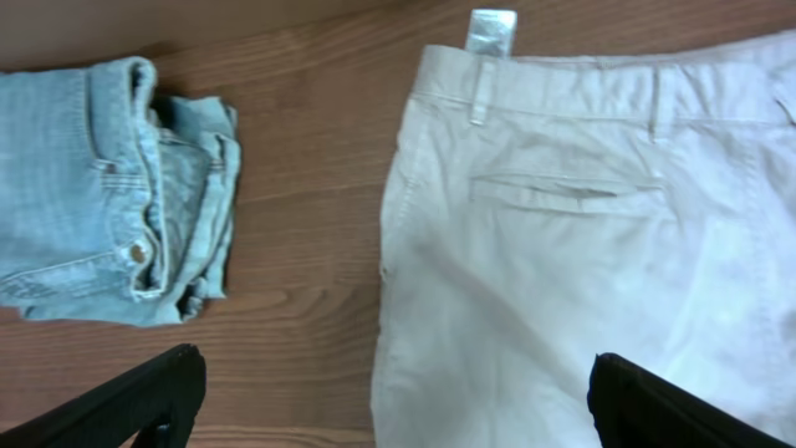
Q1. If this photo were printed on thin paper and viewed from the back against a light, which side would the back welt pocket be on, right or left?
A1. left

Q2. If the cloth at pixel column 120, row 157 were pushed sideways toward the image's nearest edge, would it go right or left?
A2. left

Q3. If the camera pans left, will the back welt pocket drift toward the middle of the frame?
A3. no

